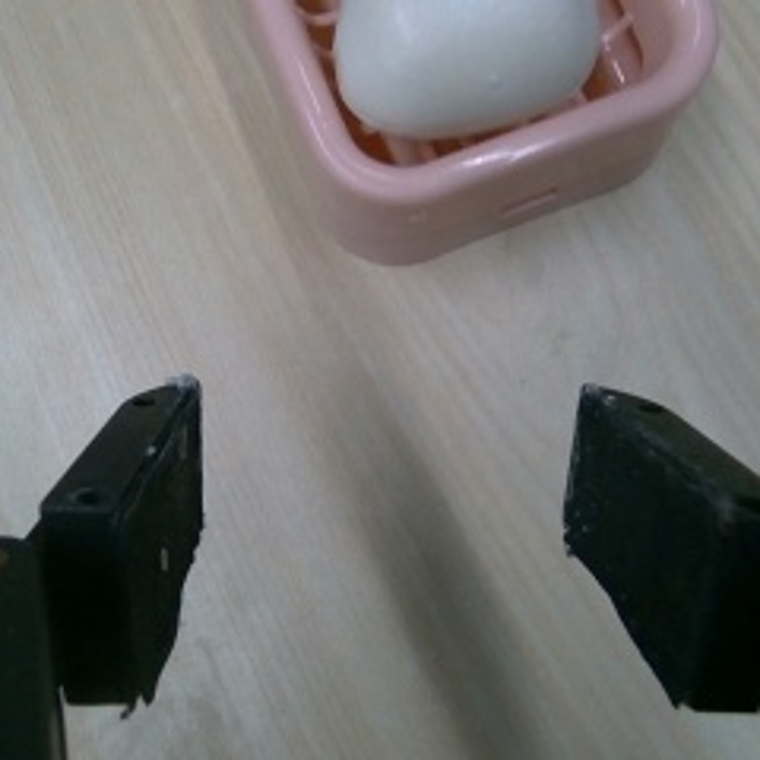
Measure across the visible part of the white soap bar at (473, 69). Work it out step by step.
True size ≈ 4.7 cm
Endpoints: (337, 69), (587, 69)
Size in the image = 587 - 337 = 250 px
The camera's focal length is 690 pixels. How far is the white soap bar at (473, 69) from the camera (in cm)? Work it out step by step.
Depth = focal length × true size / size in the image = 690 × 4.7 / 250 = 13.0 cm
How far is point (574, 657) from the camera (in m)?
0.149
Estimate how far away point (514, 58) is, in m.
0.123
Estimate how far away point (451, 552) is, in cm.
15.5
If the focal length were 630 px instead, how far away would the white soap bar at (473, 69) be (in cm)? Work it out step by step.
Depth = focal length × true size / size in the image = 630 × 4.7 / 250 = 11.8 cm
